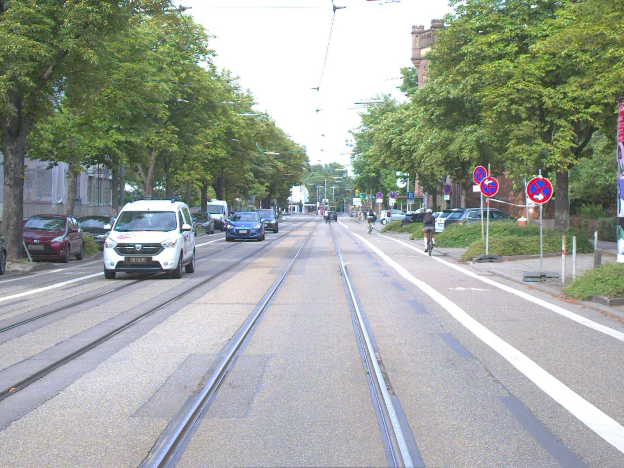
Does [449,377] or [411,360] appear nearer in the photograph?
[449,377]

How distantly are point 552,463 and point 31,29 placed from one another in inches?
1108

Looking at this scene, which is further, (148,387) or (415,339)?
(415,339)

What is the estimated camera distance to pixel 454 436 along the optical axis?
9.02m

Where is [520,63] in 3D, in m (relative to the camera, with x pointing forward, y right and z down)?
(42.08, 6.56, -5.35)

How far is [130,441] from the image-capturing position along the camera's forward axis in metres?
8.74

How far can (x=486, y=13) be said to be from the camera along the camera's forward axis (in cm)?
4467

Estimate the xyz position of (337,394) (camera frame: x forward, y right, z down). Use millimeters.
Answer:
(10957, 210, 1304)

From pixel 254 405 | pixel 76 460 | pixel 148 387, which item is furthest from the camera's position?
pixel 148 387

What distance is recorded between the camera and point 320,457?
8152 mm

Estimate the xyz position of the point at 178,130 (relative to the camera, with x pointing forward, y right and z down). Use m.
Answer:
(64.80, -6.46, -5.00)

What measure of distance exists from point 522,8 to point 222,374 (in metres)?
34.2

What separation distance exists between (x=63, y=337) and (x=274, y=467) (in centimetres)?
839

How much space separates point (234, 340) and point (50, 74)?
76.7 ft

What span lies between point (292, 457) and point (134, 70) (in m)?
40.2

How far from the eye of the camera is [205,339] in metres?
15.5

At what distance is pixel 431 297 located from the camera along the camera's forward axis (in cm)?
2373

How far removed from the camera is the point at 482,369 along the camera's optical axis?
12.9m

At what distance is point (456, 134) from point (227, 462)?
62.3 metres

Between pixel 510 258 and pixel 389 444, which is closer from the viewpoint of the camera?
pixel 389 444

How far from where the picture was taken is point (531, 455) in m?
8.40

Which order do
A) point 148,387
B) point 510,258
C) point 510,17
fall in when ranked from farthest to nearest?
point 510,17
point 510,258
point 148,387

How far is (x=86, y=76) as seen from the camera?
4032 centimetres
